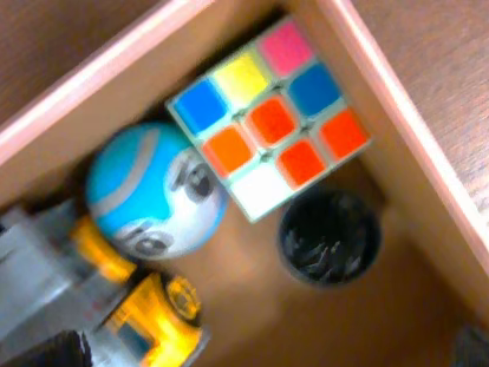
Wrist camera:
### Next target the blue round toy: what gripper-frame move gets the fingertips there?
Left: 4.8cm, up: 1.0cm, forward: 7.5cm

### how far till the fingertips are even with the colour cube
8.3cm

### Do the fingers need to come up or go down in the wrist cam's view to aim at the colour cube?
Up

